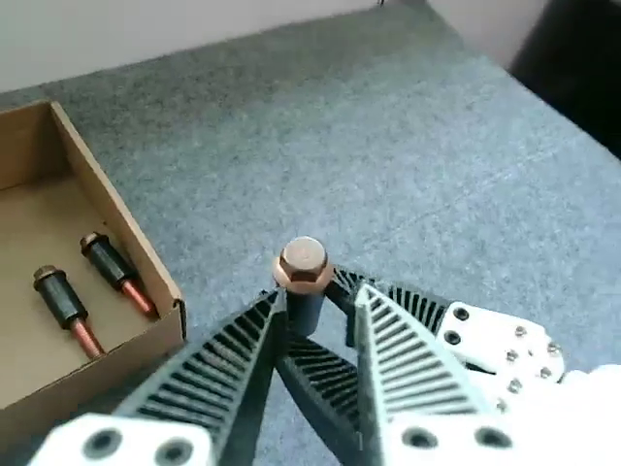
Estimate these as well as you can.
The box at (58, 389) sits 0.231m from the camera.
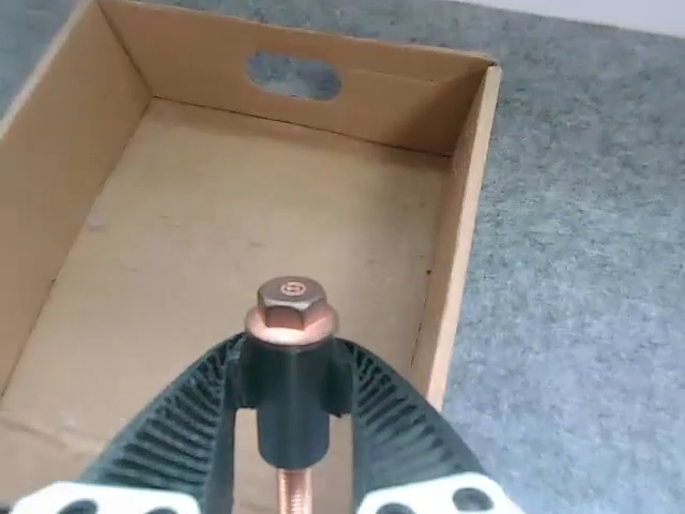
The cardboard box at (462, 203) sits 0.165m from the camera.
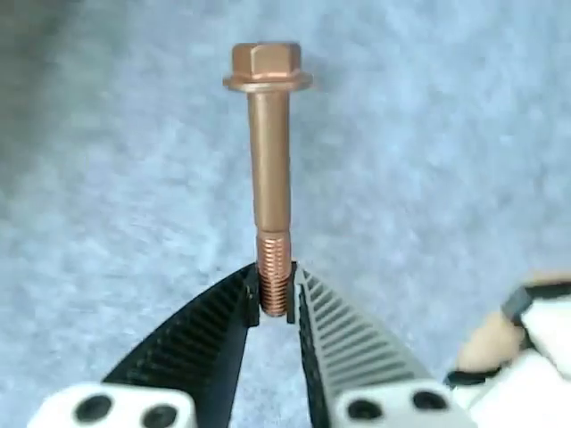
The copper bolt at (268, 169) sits 0.102m from the camera.
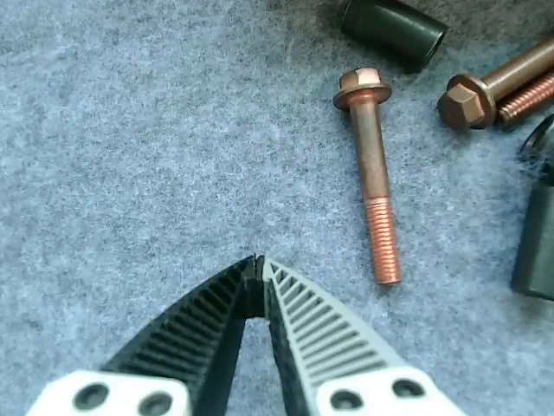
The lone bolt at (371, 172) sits 0.133m from the camera.
